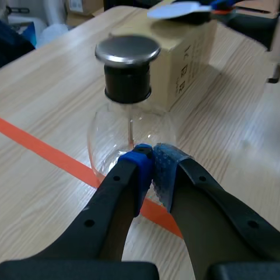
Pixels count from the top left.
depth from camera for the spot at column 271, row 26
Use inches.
Around 8.9in.

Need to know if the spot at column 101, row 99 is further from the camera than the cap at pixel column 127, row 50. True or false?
true

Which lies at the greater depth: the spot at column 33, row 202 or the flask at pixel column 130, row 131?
The spot at column 33, row 202 is the more distant one.

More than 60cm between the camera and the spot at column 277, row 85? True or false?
false

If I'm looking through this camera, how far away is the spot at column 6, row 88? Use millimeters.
That's 411mm.

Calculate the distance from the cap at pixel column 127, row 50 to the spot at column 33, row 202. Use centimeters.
That's roughly 19.7cm.

